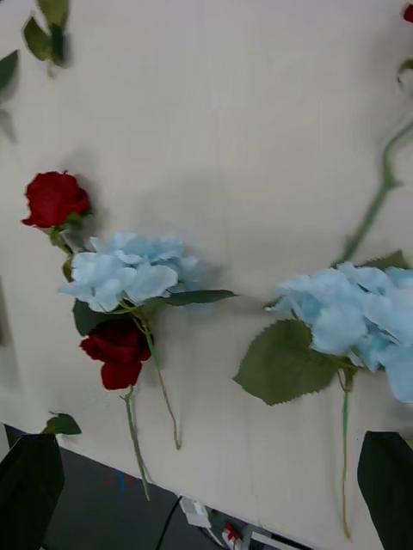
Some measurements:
Q1. i wonder if the artificial red rose near column 49, row 199 is wider than 5 cm
A: Yes B: No
A1. A

Q2. So which is further, the red flower near column 122, row 350 or the leaf near column 281, row 362?
A: the red flower B: the leaf
A2. A

Q3. Determine whether the artificial red rose near column 49, row 199 or the rose stem near column 133, row 434 is closer to the camera.
A: the rose stem B: the artificial red rose
A3. B

